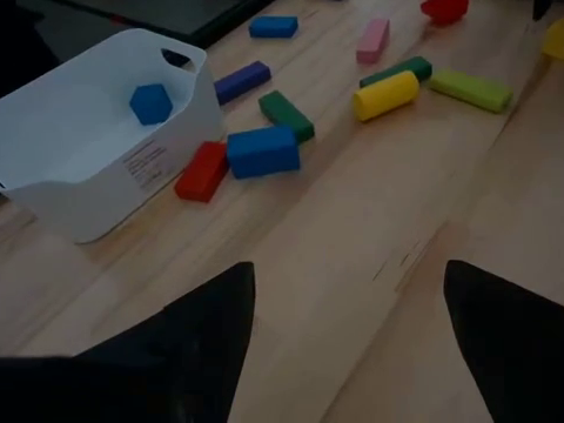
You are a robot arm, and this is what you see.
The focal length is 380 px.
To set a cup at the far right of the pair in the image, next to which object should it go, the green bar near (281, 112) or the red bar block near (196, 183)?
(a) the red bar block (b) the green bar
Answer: b
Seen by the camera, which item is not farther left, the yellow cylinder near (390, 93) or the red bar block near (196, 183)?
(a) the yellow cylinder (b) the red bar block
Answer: a
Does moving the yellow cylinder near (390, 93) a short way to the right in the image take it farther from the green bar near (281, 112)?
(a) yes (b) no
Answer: a
